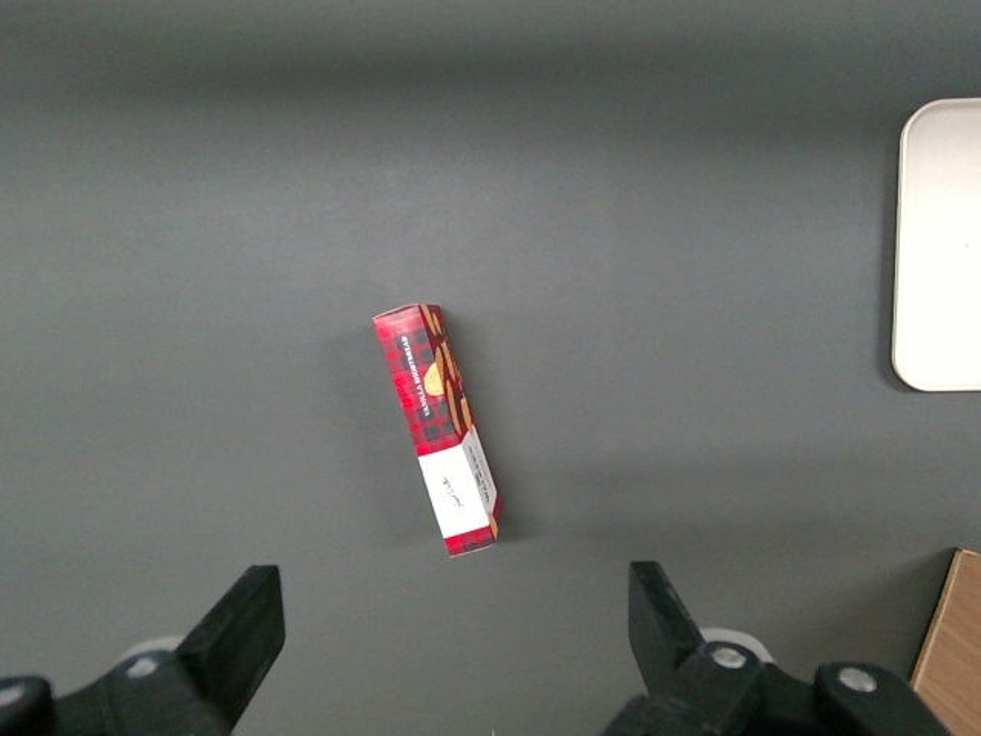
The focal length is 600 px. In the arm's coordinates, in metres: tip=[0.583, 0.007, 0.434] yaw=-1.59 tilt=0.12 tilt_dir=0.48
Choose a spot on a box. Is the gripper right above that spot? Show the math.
Box: at (426, 379)
Going straight down, the gripper lands at: (504, 400)
Error right in the image: about -0.061 m
Error up in the image: about 0.028 m
Image right, in the arm's axes = (cos(yaw), sin(yaw)) = (cos(-1.59), sin(-1.59)) = (-0.019, -1.000)
Image up, in the arm's axes = (-sin(yaw), cos(yaw)) = (1.000, -0.019)
Move = error right * image right + error up * image up = -0.061 * (-0.019, -1.000) + 0.028 * (1.000, -0.019) = (0.029, 0.060) m
Goal = tip + move = (0.583, 0.007) + (0.029, 0.060) = (0.612, 0.067) m
Distance to move = sqrt(0.029^2 + 0.060^2) = 0.067 m
Lined up (within 0.02 m)? 0.067 >= 0.02, so no
